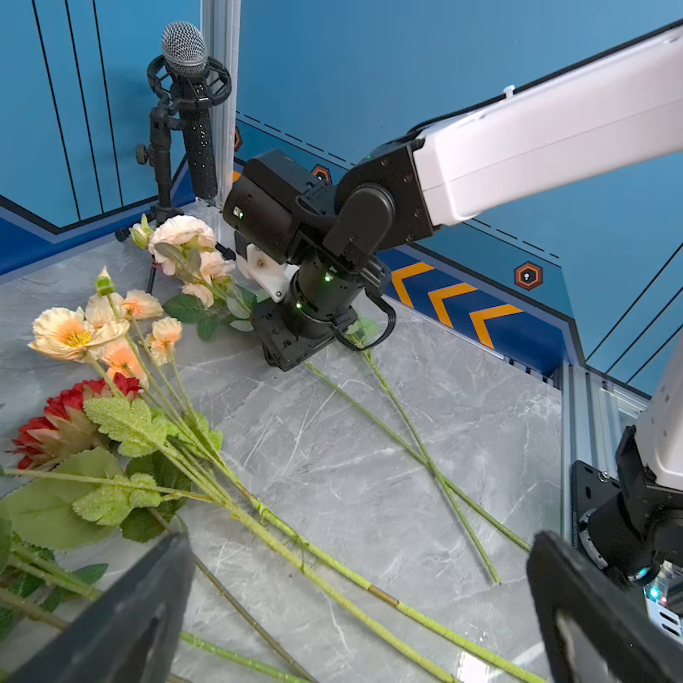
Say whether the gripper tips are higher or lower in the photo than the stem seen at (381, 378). lower
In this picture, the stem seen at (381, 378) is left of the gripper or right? right
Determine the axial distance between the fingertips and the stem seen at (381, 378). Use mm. 360
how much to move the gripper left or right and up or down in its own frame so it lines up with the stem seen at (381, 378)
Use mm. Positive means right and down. (23, 185)
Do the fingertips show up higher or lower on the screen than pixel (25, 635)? higher
